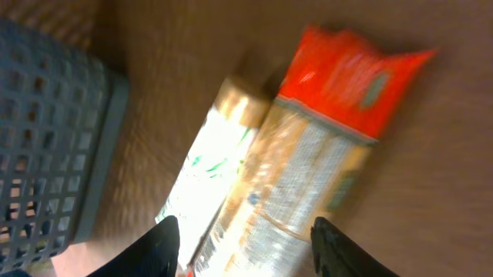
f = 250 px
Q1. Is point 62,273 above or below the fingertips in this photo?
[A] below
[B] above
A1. [A]

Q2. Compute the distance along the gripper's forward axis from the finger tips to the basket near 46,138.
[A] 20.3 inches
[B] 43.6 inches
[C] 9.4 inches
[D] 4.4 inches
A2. [C]

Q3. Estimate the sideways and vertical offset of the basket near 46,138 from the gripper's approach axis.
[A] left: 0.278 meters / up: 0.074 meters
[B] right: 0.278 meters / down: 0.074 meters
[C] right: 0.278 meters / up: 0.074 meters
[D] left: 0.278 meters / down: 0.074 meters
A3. [D]

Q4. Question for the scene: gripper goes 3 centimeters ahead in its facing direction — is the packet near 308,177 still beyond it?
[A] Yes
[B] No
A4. [A]

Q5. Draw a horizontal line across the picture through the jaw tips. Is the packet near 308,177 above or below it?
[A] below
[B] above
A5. [B]

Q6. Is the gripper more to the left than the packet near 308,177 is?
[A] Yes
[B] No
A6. [A]

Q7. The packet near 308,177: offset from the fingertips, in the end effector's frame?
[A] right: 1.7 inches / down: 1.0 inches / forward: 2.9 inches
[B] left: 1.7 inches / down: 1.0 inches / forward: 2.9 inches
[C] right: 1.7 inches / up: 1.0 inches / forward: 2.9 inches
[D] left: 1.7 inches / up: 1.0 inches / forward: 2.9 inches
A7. [A]

